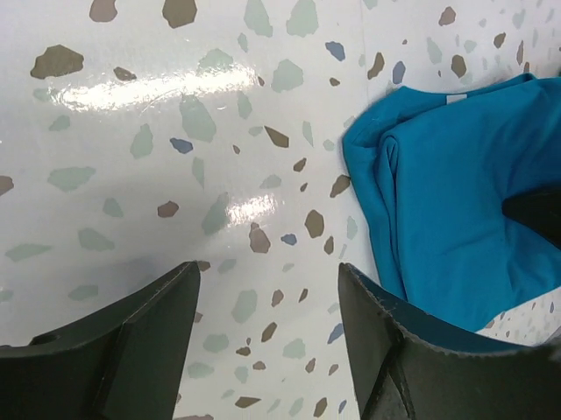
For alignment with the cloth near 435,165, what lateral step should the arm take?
11cm right

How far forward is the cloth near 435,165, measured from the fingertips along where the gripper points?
about 10cm

